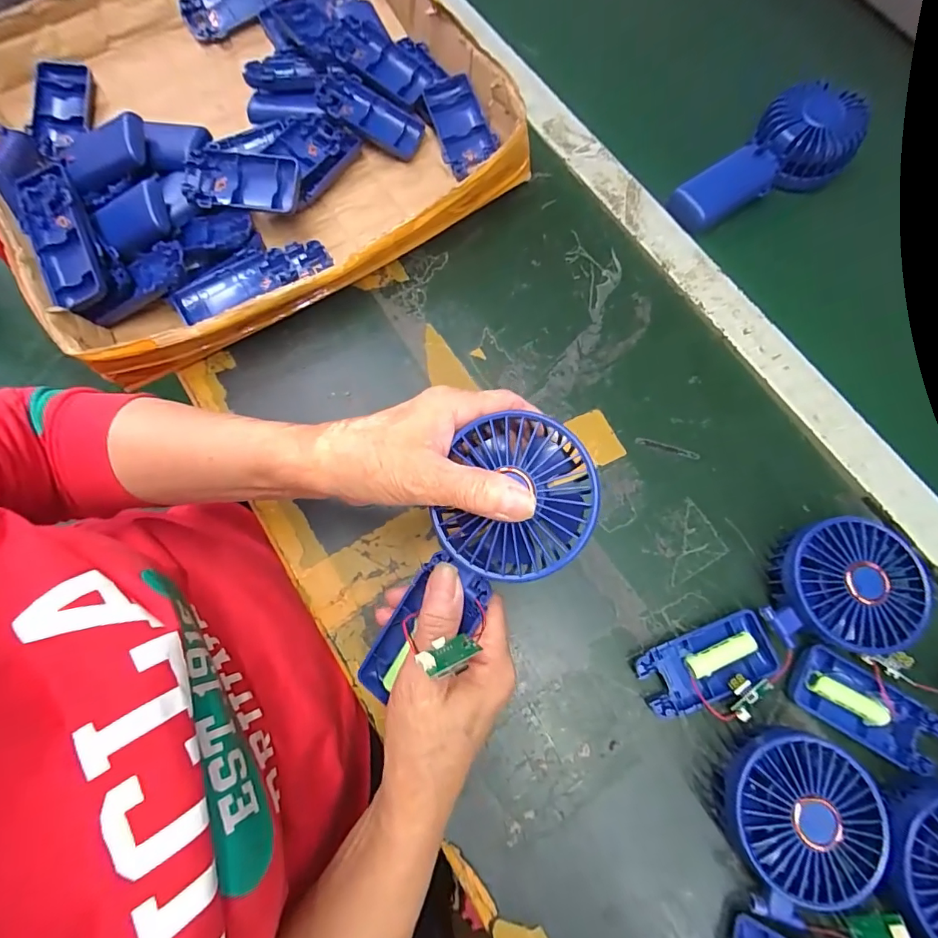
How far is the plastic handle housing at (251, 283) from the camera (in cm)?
39.4
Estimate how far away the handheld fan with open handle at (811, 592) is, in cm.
32.1
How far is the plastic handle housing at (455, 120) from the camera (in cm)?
43.3
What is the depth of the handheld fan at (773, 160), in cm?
41.4
